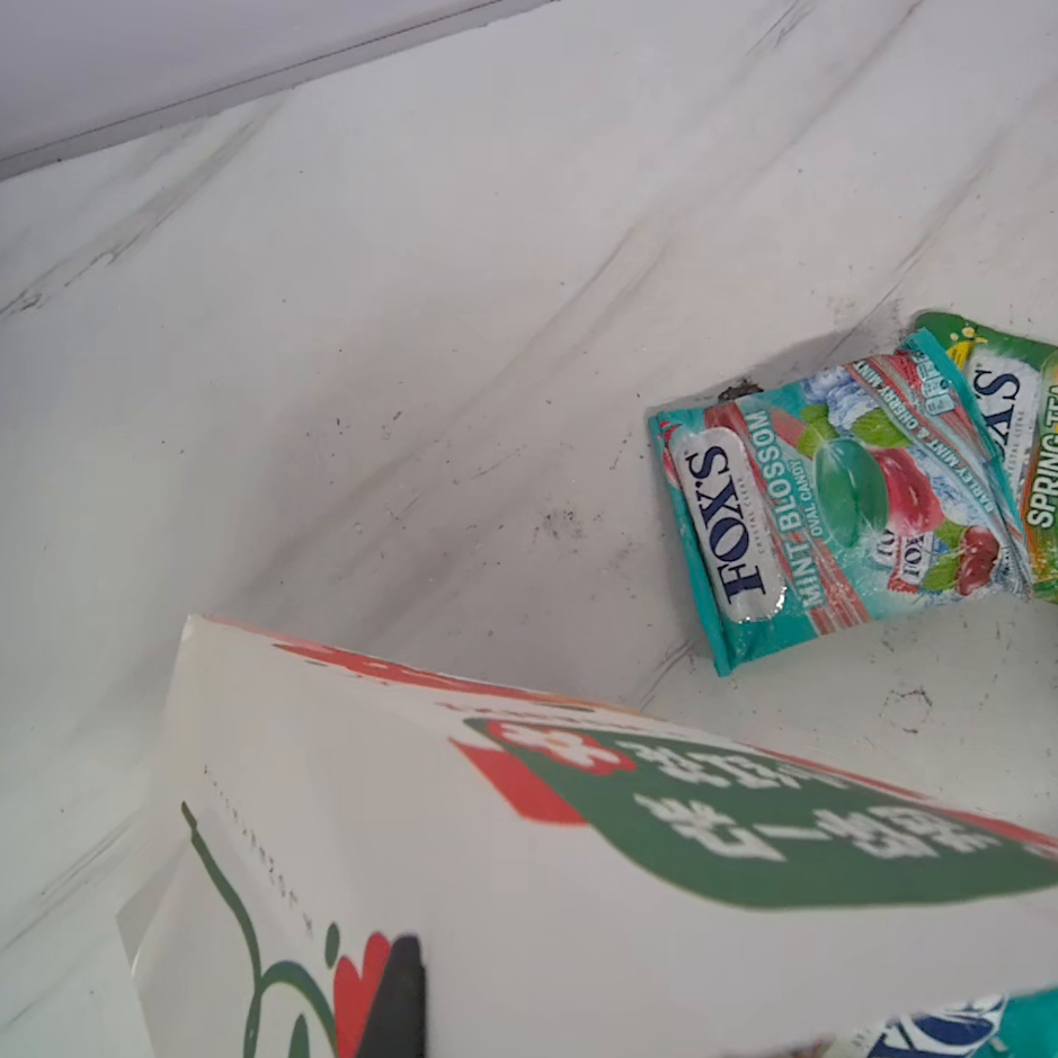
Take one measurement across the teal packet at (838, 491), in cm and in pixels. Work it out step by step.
Actual span ≈ 11.5 cm
Edges: (808, 378), (873, 620)
Span in pixels = √((873 − 808)² + (620 − 378)²) = 251 px
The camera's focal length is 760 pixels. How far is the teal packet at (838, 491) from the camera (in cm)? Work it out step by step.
Depth = focal length × actual span ÷ span in pixels = 760 × 11.5 ÷ 251 = 34.8 cm
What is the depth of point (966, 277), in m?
0.420
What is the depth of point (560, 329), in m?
0.444
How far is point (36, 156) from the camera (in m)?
0.518
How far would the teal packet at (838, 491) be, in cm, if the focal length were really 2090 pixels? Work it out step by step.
Depth = focal length × actual span ÷ span in pixels = 2090 × 11.5 ÷ 251 = 95.8 cm
